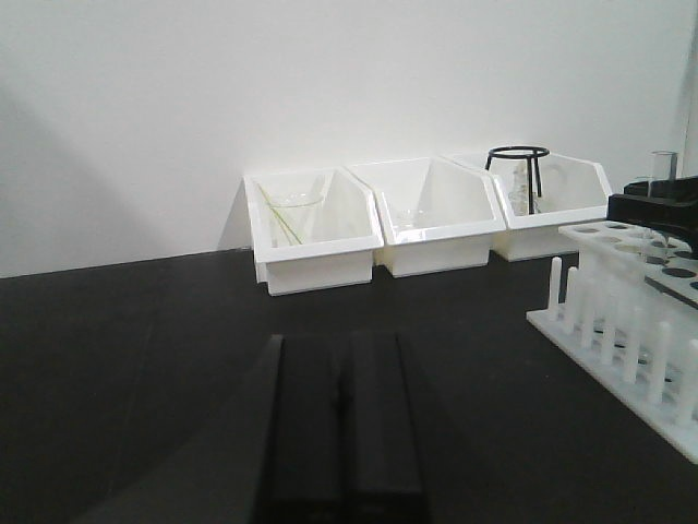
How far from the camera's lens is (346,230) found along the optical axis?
733 millimetres

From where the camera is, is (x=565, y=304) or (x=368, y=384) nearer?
(x=368, y=384)

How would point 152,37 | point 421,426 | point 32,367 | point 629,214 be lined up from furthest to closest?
point 152,37
point 32,367
point 629,214
point 421,426

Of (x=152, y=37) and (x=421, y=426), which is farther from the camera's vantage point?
(x=152, y=37)

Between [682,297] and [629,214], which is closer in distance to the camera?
[682,297]

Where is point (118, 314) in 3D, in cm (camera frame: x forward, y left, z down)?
(64.1, 25.9, 9.0)

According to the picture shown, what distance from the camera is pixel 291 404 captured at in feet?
0.301

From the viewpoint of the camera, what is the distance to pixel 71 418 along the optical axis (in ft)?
1.475

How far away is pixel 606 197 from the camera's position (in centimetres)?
70.0

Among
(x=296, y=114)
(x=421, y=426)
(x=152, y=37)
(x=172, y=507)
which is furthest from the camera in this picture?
(x=296, y=114)

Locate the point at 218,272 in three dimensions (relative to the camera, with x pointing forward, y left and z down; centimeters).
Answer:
(75.1, 16.5, 4.6)

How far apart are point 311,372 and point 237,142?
2.410ft

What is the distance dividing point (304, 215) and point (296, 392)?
2.045 ft

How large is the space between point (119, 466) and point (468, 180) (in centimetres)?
53.8

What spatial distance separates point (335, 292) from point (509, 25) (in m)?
0.506

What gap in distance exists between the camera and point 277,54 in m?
0.774

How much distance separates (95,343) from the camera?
577 millimetres

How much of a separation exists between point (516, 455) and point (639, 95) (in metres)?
0.770

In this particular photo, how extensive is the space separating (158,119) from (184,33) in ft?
0.406

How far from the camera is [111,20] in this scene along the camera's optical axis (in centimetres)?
72.0

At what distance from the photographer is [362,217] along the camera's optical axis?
26.38 inches

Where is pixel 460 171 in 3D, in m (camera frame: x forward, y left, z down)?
(0.758, -0.174, -0.095)

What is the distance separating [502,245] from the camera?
0.714 metres
